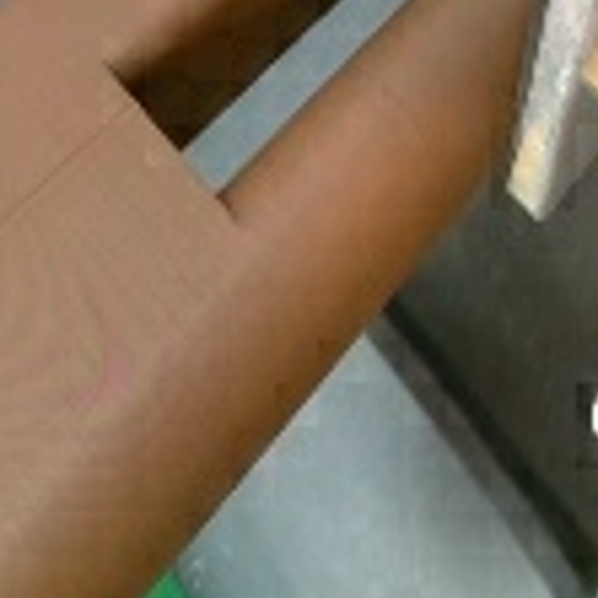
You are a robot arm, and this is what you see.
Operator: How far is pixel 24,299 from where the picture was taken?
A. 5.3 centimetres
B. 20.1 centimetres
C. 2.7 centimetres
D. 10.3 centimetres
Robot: D
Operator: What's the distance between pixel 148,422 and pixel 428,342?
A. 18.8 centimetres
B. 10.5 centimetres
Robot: A
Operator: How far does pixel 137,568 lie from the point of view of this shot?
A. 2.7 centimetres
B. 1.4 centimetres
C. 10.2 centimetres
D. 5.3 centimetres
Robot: C
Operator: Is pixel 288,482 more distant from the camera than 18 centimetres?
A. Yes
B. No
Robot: A
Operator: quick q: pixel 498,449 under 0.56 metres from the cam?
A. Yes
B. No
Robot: A
